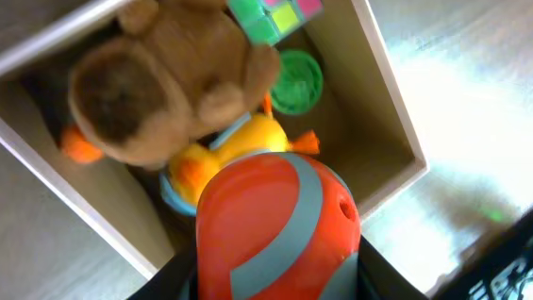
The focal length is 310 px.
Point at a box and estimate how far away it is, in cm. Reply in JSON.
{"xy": [358, 119], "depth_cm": 27.1}
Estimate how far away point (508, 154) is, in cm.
40.2
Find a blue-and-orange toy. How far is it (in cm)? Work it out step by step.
Pixel: (255, 136)
Edge pixels: (161, 191), (282, 129)
Span in pixels = √((282 - 161)² + (191 - 129)²) = 136 px
Real span ≈ 9.9 cm
Depth = focal length · real span / span in pixels = 310 · 9.9 / 136 = 22.6 cm
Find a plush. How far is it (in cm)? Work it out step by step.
Pixel: (171, 81)
Edge pixels: (79, 126), (239, 27)
Span in pixels = √((239 - 79)² + (126 - 27)²) = 188 px
Real span ≈ 9.9 cm
Depth = focal length · real span / span in pixels = 310 · 9.9 / 188 = 16.3 cm
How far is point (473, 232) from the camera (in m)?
0.420
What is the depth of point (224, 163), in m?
0.226
